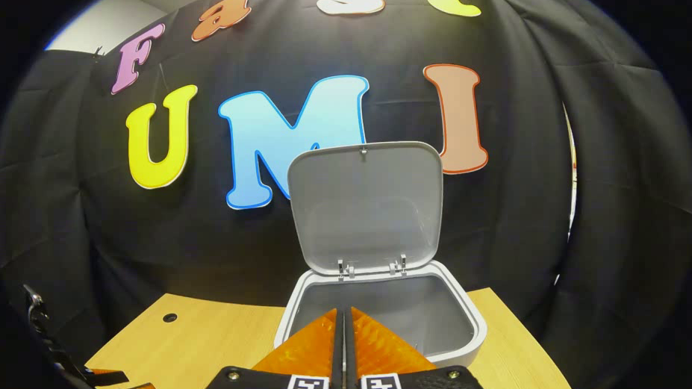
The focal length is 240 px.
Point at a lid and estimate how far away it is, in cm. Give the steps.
Pixel: (365, 188)
Edges: (293, 213), (441, 202)
Size in pixels = sqrt((441 - 293)**2 + (213 - 202)**2) = 148 px
True size ~ 19.6 cm
Distance from the camera = focal length * true size / size in pixels = 240 * 19.6 / 148 = 31.8 cm
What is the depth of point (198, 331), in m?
0.50
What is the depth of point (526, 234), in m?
0.52
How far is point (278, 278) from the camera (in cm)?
59.5
